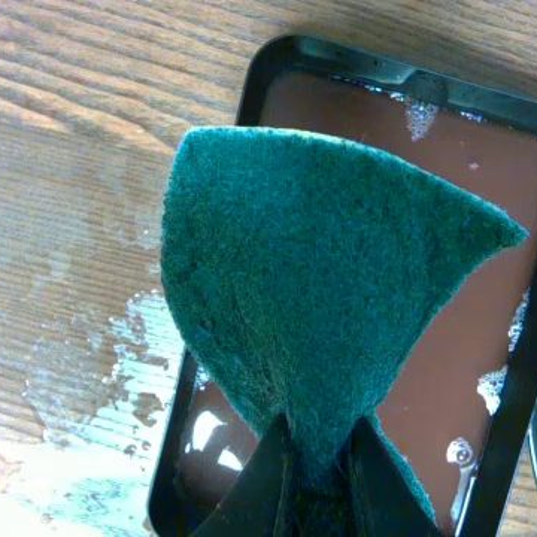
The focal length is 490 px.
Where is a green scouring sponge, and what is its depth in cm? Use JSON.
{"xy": [327, 243], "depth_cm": 8.9}
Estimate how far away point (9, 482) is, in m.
0.28
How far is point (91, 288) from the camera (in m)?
0.28
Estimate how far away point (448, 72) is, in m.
0.28
